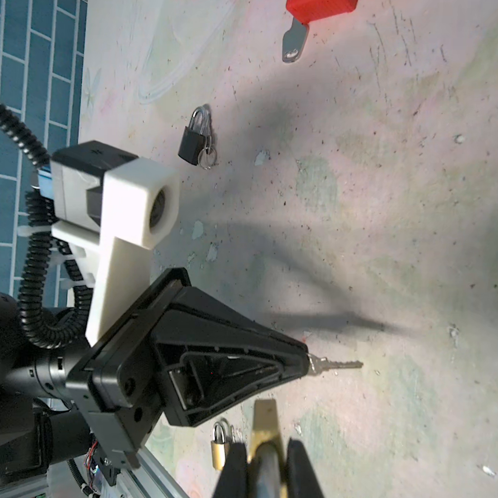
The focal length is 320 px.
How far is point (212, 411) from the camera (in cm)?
18.1
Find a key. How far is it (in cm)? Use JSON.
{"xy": [329, 365], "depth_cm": 20.0}
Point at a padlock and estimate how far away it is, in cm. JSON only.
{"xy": [196, 134], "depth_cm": 31.3}
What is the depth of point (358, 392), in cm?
19.2
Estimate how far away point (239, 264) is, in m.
0.274
